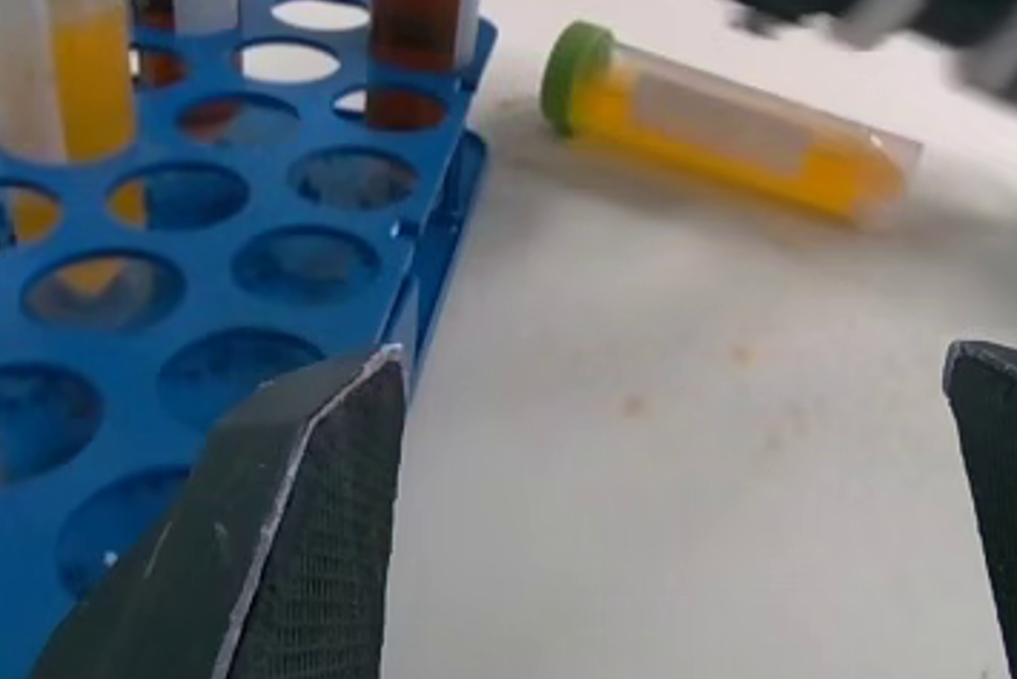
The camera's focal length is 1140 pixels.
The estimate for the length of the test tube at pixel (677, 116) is 0.113 meters.
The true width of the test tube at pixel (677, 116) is 0.028 meters.
